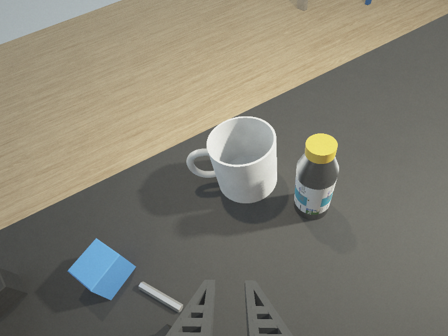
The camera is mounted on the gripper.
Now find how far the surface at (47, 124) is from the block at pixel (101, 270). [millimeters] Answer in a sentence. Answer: Going straight from the block at pixel (101, 270) to the surface at (47, 124) covers 2170 mm.
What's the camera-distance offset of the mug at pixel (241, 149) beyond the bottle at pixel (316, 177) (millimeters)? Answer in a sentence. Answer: The extra depth of the mug at pixel (241, 149) over the bottle at pixel (316, 177) is 138 mm.
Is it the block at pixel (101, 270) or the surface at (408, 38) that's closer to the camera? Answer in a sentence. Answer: In this photo, of the block at pixel (101, 270) and the surface at (408, 38), the one closer to the camera is the block at pixel (101, 270).
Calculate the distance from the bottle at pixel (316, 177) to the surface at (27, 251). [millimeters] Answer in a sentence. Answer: The distance of the bottle at pixel (316, 177) from the surface at (27, 251) is about 419 mm.
